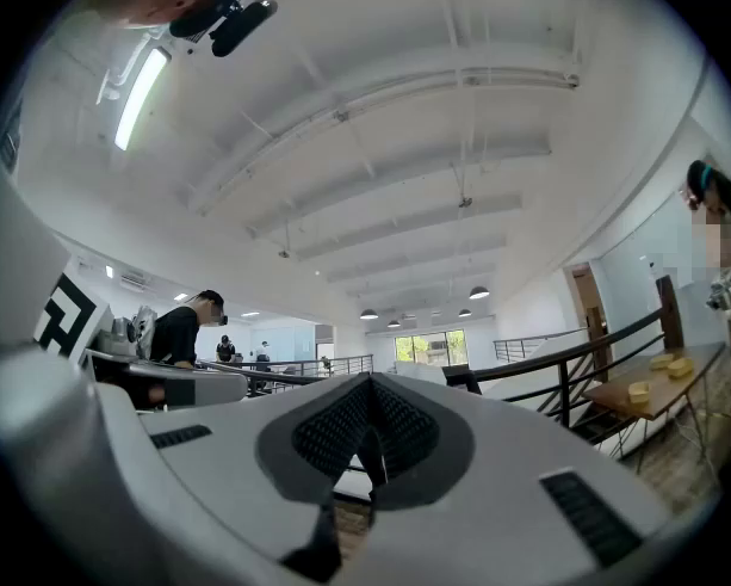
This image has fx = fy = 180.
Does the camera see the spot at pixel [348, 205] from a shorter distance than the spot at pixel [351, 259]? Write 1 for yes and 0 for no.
1
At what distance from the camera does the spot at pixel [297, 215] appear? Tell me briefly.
Around 3.01 meters.
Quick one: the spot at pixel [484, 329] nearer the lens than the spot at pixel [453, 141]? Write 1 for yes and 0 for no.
0
